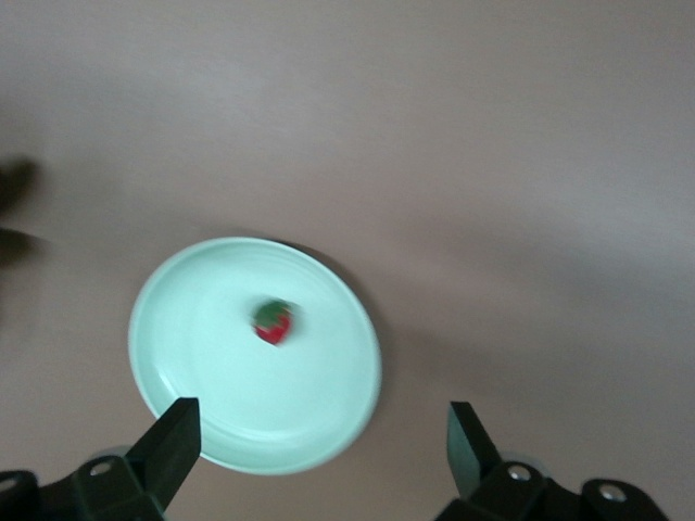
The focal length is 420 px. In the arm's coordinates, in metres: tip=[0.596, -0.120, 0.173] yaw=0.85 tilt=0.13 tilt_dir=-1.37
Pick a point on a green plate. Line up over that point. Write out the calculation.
Green plate: at (197, 327)
Where the gripper would land: (353, 309)
Error right in the picture ~ -0.133 m
Error up in the picture ~ -0.023 m
Picture right, in the arm's axes = (cos(yaw), sin(yaw)) = (cos(0.85), sin(0.85)) = (0.660, 0.751)
Picture up, in the arm's axes = (-sin(yaw), cos(yaw)) = (-0.751, 0.660)
Move = error right * picture right + error up * picture up = -0.133 * (0.660, 0.751) + (-0.023) * (-0.751, 0.660) = (-0.071, -0.115) m
New position = tip + move = (0.596, -0.120) + (-0.071, -0.115) = (0.525, -0.235) m
Length of the move = sqrt((-0.071)**2 + (-0.115)**2) = 0.135 m
Lined up to begin with (within 0.02 m)? 0.135 >= 0.02, so no
